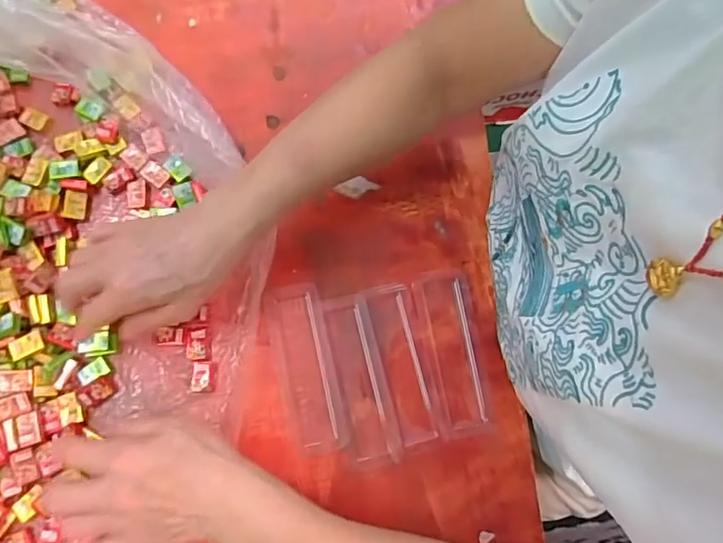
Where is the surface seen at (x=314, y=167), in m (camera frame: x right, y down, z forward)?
(-0.034, -0.076, 0.384)

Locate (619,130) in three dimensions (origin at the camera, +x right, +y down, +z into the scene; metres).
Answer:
(0.128, -0.070, 0.262)

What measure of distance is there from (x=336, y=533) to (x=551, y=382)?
0.166m

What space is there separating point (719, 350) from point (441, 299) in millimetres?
253

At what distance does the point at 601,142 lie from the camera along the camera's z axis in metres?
0.272

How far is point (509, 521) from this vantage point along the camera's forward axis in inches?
16.43

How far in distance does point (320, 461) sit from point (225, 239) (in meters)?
0.193

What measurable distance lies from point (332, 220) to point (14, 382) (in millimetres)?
287

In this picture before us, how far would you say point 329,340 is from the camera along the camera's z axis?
0.449 m

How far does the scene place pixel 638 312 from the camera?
265 mm

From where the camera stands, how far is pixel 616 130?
0.264m

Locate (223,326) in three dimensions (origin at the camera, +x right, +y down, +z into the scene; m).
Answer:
(-0.118, 0.048, 0.453)

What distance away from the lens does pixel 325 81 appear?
515 millimetres

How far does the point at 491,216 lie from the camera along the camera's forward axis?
17.39 inches

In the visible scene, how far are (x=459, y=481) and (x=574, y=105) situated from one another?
0.296m

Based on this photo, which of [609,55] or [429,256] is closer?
[609,55]

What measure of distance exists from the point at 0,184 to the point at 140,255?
0.195m

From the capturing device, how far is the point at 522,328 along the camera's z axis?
35.6cm

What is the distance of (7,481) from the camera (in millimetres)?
417

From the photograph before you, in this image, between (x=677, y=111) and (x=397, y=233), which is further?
(x=397, y=233)

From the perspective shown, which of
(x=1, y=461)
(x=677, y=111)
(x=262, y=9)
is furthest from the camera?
(x=262, y=9)

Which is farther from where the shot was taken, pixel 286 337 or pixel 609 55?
pixel 286 337

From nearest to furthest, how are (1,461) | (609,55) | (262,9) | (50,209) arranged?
(609,55) → (1,461) → (50,209) → (262,9)
